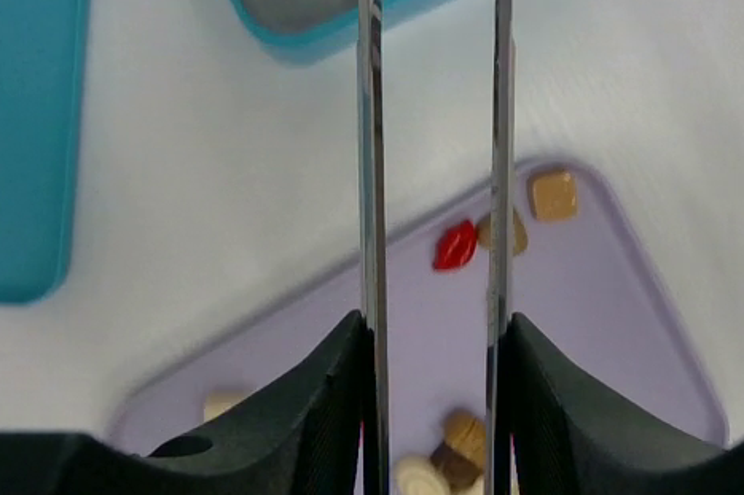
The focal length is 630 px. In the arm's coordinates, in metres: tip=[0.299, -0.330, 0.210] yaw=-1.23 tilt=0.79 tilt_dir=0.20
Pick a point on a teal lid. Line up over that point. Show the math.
Teal lid: at (2, 109)
Where the gripper would land: (389, 254)
Error right in the picture ≈ -0.188 m
Error up in the picture ≈ 0.073 m
Picture right, in the arm's axes = (cos(yaw), sin(yaw)) = (cos(-1.23), sin(-1.23)) = (0.334, -0.942)
Picture up, in the arm's axes = (-sin(yaw), cos(yaw)) = (0.942, 0.334)
Move = error right * picture right + error up * picture up = -0.188 * (0.334, -0.942) + 0.073 * (0.942, 0.334) = (0.006, 0.201) m
New position = tip + move = (0.299, -0.330) + (0.006, 0.201) = (0.305, -0.129) m
Length of the move = sqrt(0.006^2 + 0.201^2) = 0.201 m
Already lined up (within 0.02 m)? 0.201 >= 0.02, so no
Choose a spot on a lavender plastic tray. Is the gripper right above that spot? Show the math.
Lavender plastic tray: at (639, 330)
Where the gripper would land: (389, 254)
Error right in the picture ≈ 0.145 m
Error up in the picture ≈ -0.046 m
Picture right, in the arm's axes = (cos(yaw), sin(yaw)) = (cos(-1.23), sin(-1.23)) = (0.334, -0.942)
Picture up, in the arm's axes = (-sin(yaw), cos(yaw)) = (0.942, 0.334)
Move = error right * picture right + error up * picture up = 0.145 * (0.334, -0.942) + (-0.046) * (0.942, 0.334) = (0.005, -0.152) m
New position = tip + move = (0.299, -0.330) + (0.005, -0.152) = (0.304, -0.482) m
Length of the move = sqrt(0.005^2 + (-0.152)^2) = 0.152 m
Lined up (within 0.02 m)? 0.152 >= 0.02, so no
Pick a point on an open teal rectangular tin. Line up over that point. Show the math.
Open teal rectangular tin: at (416, 3)
Where the gripper would land: (389, 254)
Error right in the picture ≈ 0.011 m
Error up in the picture ≈ 0.122 m
Picture right, in the arm's axes = (cos(yaw), sin(yaw)) = (cos(-1.23), sin(-1.23)) = (0.334, -0.942)
Picture up, in the arm's axes = (-sin(yaw), cos(yaw)) = (0.942, 0.334)
Move = error right * picture right + error up * picture up = 0.011 * (0.334, -0.942) + 0.122 * (0.942, 0.334) = (0.119, 0.030) m
New position = tip + move = (0.299, -0.330) + (0.119, 0.030) = (0.418, -0.300) m
Length of the move = sqrt(0.119^2 + 0.030^2) = 0.123 m
Already lined up (within 0.02 m)? 0.123 >= 0.02, so no
